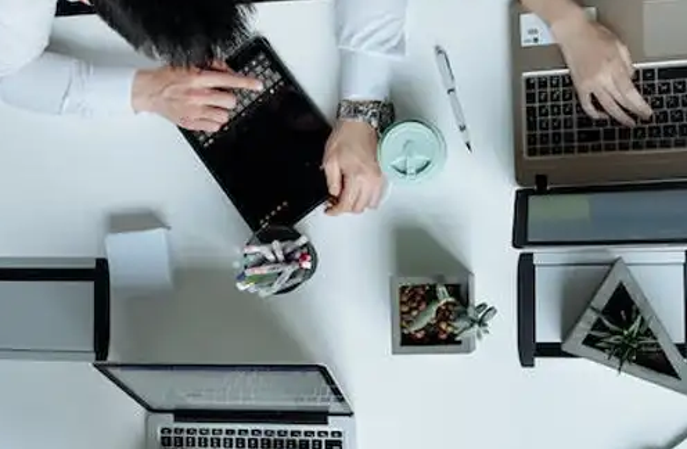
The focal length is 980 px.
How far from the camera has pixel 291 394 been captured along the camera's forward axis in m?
1.19

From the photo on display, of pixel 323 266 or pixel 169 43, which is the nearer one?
pixel 169 43

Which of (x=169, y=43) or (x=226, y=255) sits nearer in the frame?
(x=169, y=43)

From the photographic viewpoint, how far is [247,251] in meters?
1.18

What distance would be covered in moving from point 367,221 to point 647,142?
345 mm

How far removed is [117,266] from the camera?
127cm

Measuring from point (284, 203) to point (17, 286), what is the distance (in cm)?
37

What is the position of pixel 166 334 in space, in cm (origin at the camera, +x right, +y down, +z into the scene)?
(-23, 14, 126)

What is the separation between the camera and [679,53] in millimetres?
1125

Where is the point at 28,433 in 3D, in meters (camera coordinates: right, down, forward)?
(-0.41, 0.28, 1.30)

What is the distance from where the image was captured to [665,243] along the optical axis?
1.05 m

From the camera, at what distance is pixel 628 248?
44.3 inches

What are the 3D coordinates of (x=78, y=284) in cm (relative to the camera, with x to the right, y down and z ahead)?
(-33, 8, 126)

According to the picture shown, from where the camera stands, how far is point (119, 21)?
0.95 meters

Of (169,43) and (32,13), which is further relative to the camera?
(32,13)

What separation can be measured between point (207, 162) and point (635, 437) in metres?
0.62

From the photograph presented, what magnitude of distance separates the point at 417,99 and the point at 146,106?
1.11ft

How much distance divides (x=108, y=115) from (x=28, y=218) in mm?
174

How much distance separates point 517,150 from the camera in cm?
117

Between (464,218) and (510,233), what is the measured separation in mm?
58

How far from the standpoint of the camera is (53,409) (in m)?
1.30
